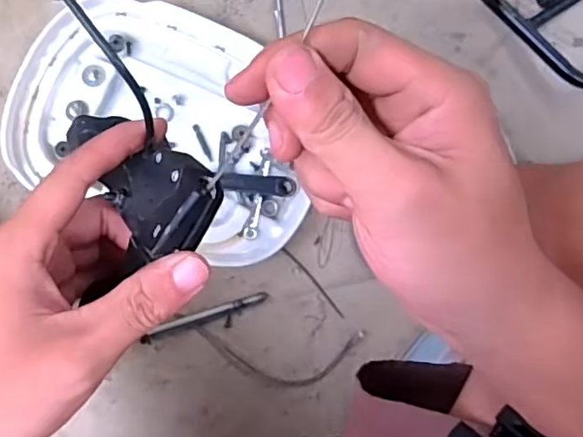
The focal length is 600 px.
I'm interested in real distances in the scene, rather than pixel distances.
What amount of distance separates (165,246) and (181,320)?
48.1cm

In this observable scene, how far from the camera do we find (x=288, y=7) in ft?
2.407

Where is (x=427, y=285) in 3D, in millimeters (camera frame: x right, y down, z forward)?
(41, 20, 195)

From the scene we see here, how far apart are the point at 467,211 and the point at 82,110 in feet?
1.820

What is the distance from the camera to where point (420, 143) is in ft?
0.650

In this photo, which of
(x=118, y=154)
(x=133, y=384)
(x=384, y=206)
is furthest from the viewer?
(x=133, y=384)

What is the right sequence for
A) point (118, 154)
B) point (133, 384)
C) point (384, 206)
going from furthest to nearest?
1. point (133, 384)
2. point (118, 154)
3. point (384, 206)

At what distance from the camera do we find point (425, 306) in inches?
7.85

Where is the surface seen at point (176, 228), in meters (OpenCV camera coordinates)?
(-0.045, 0.003, 0.227)

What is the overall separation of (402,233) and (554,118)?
0.668 metres

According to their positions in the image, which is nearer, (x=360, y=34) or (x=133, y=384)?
(x=360, y=34)

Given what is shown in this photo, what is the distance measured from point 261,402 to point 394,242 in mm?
560

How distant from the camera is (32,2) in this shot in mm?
680

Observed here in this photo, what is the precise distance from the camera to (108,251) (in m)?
0.279

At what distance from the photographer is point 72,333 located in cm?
21.6

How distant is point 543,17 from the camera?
0.789 metres

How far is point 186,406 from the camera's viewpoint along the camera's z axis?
0.695 m

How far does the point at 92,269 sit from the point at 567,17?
2.468 ft

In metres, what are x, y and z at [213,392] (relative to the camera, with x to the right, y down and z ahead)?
(-0.092, 0.195, 0.700)

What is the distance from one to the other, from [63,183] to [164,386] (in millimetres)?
508

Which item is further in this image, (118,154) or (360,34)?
(118,154)

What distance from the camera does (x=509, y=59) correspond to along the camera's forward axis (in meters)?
0.777

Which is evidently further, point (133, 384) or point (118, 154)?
point (133, 384)
